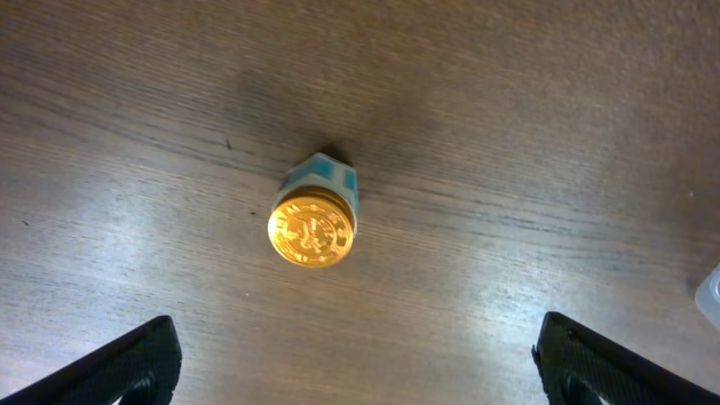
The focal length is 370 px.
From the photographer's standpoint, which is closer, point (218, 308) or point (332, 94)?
point (332, 94)

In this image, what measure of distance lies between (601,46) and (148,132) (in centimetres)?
23.8

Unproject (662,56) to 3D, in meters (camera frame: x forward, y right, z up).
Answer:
(0.178, 0.146, 0.071)

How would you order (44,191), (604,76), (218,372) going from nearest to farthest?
1. (604,76)
2. (44,191)
3. (218,372)

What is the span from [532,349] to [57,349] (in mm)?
367

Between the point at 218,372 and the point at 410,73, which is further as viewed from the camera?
the point at 218,372

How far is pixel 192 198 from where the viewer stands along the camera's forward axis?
0.223m

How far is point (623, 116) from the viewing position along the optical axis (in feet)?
0.627

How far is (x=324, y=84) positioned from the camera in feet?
0.623

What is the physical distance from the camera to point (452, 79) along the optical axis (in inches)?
7.34

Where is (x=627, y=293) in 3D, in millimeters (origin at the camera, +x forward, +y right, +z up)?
(244, 178, -60)

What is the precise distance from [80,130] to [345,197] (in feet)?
0.516

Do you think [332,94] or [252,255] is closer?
[332,94]

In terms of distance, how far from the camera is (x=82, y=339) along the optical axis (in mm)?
285

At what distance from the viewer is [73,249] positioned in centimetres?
24.5

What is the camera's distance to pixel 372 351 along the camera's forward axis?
27.9cm

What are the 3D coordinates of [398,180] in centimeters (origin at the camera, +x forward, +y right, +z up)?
(21.3, 2.2, 1.3)

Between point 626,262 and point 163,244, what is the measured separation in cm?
29.7

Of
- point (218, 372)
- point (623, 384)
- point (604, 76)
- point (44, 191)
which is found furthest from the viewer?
point (218, 372)

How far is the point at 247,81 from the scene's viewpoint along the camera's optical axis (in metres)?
0.191

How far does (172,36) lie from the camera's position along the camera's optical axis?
7.17 inches

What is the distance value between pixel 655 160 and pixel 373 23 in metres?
0.170

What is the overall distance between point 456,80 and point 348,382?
24.0 centimetres
